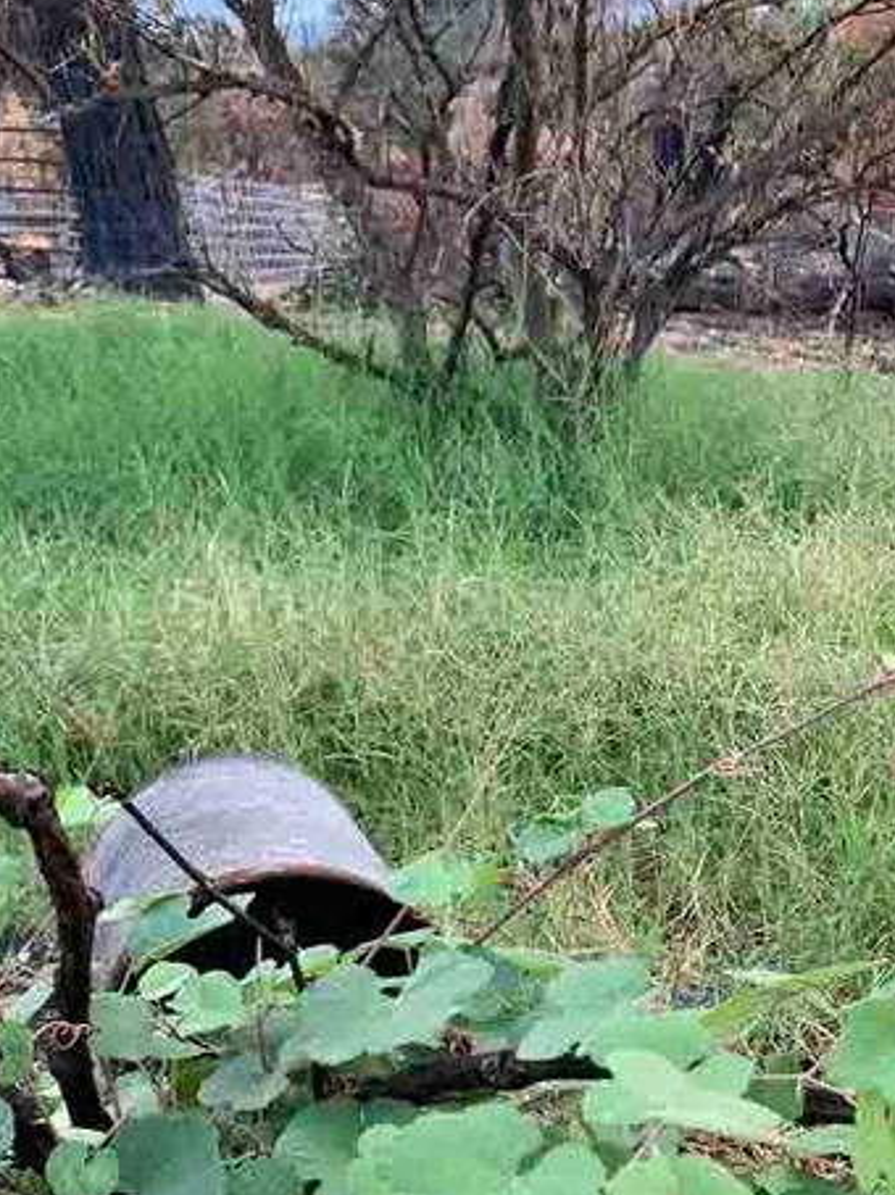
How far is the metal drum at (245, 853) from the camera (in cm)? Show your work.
Endpoints: (85, 874), (392, 874)
True size ≈ 28.5 cm
Apparent size = 392 − 85 = 307 px
Focal length ≈ 1690 px
Depth = focal length × true size / apparent size = 1690 × 28.5 / 307 = 156.9 cm
